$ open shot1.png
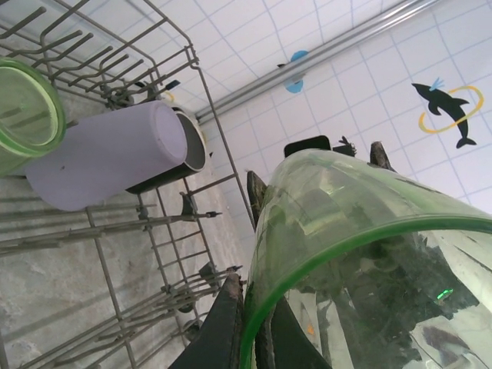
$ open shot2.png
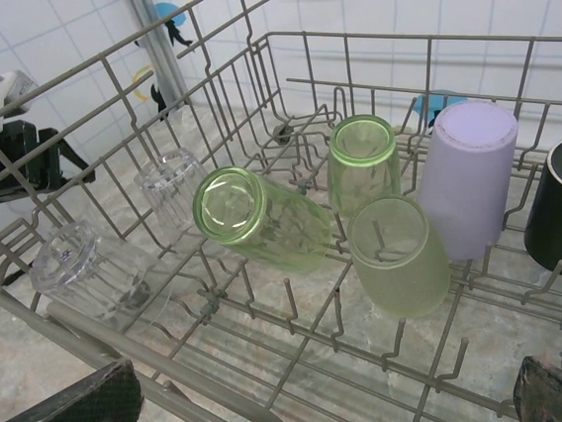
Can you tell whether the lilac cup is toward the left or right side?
Right.
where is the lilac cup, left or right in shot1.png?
Left.
